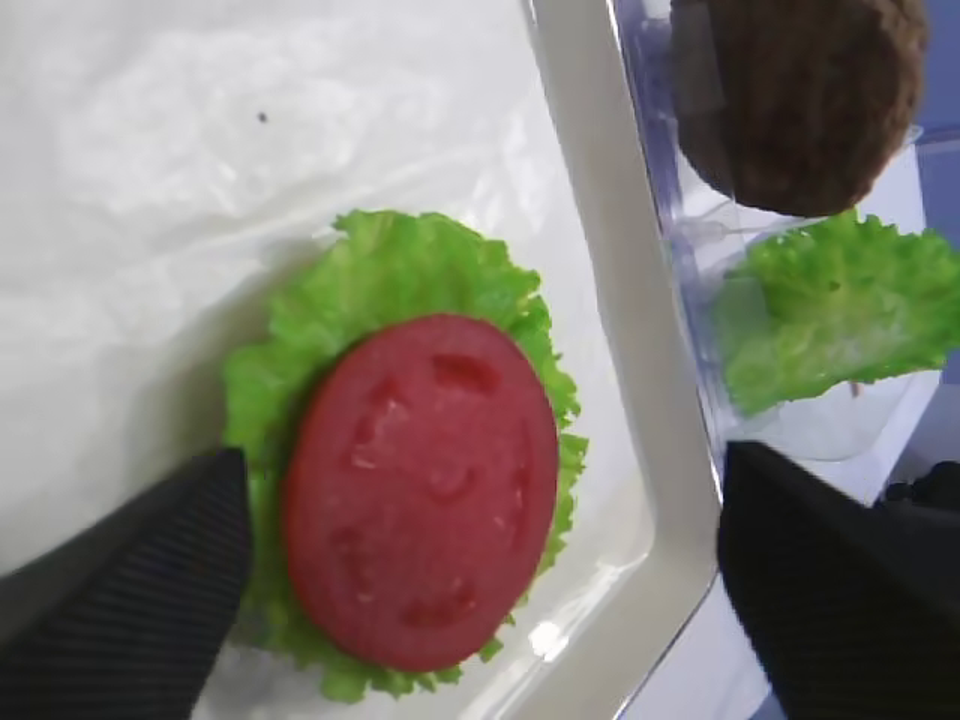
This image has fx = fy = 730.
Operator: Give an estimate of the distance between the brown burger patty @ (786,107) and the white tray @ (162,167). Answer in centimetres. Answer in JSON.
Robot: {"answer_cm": 21.4}
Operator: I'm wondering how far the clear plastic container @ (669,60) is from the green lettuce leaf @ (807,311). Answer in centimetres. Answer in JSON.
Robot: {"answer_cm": 11.9}
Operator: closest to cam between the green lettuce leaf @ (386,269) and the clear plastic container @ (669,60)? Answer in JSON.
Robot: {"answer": "green lettuce leaf"}
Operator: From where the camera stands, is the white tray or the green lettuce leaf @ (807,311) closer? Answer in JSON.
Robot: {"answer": "white tray"}
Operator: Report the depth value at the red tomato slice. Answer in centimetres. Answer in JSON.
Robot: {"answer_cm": 17.3}
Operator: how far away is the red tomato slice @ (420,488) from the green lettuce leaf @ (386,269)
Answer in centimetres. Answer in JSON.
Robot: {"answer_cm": 5.2}
